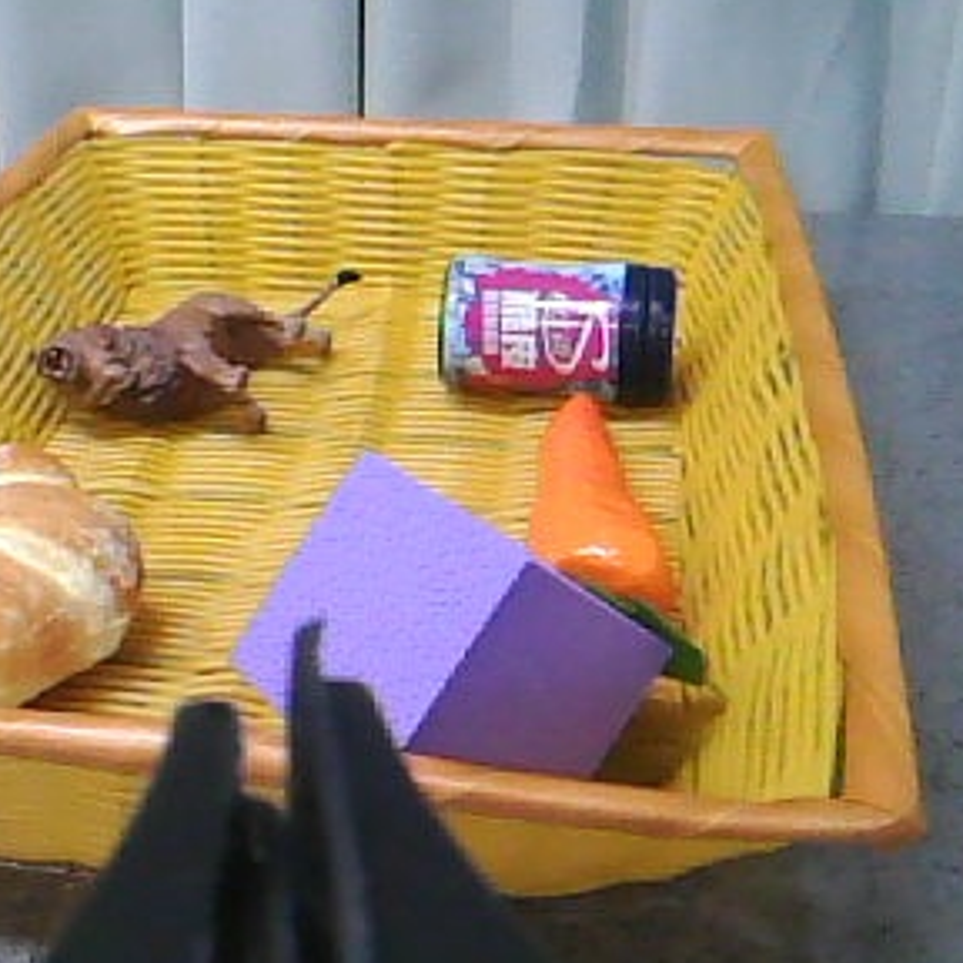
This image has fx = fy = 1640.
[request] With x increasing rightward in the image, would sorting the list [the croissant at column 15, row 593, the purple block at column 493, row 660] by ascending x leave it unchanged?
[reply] Yes
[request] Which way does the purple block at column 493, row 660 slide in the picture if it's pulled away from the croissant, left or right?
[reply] Right
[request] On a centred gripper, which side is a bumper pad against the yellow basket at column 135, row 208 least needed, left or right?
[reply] Right
